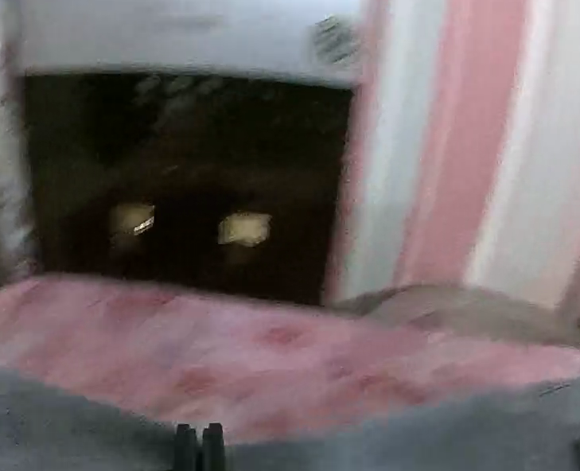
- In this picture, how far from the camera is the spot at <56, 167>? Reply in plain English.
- 482 millimetres, roughly.
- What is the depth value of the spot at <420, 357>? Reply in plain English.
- It's 370 millimetres away.
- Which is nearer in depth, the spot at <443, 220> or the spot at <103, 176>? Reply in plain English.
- It looks like the spot at <103, 176> is nearer.
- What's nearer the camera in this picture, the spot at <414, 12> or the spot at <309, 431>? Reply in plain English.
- the spot at <309, 431>
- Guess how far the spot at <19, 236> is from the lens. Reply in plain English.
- 755 millimetres, roughly.
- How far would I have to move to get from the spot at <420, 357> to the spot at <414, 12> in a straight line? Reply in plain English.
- About 568 millimetres, straight-line.
